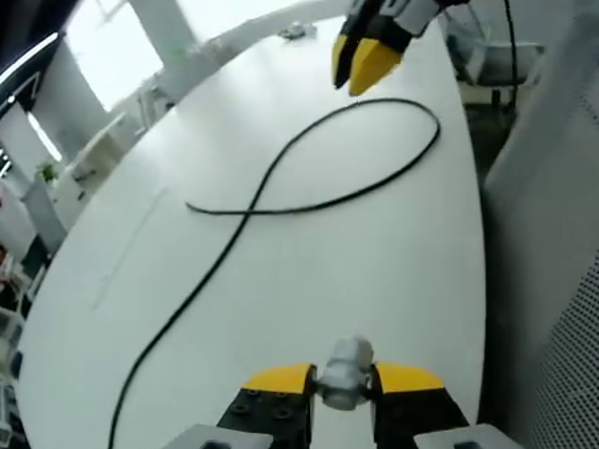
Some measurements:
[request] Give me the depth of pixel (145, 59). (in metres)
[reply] 2.317 m
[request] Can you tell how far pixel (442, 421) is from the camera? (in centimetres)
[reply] 5.5 cm
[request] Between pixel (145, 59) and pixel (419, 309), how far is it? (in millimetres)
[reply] 3325 mm
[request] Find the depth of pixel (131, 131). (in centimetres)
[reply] 251.0 cm
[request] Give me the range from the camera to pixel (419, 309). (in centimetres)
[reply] 20.8 cm
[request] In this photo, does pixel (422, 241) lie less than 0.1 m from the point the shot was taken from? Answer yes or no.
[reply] No
